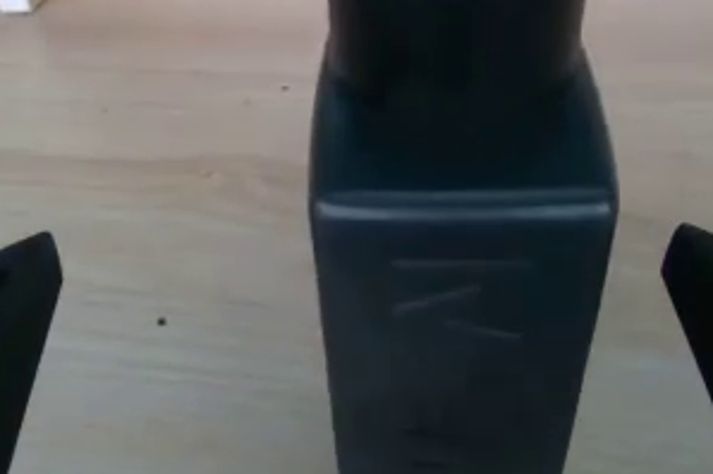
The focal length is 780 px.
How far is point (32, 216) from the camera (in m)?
0.256
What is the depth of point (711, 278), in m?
0.108
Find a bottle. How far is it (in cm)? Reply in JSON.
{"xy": [460, 357], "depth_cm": 9.3}
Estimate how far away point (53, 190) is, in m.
0.265
